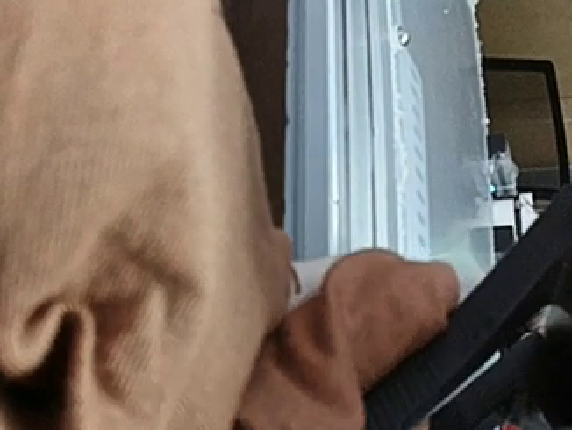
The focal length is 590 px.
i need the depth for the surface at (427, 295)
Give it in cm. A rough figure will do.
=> 10
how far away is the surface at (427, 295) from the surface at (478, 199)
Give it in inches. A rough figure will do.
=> 17
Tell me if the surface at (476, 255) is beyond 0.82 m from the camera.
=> no
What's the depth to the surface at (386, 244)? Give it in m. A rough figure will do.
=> 0.23
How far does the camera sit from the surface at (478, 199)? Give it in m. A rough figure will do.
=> 0.52
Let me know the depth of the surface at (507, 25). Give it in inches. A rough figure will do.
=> 104
